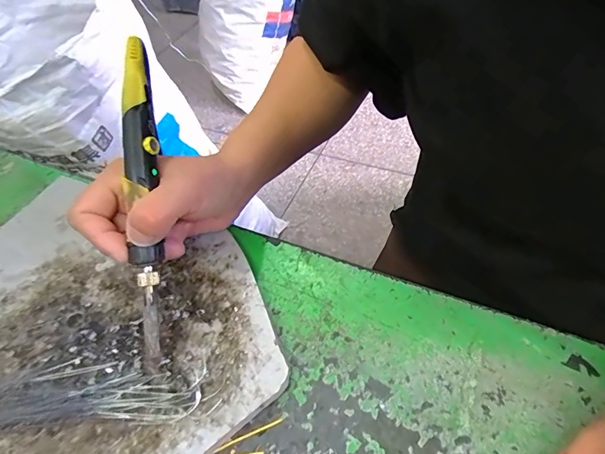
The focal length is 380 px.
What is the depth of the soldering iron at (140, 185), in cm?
23.7
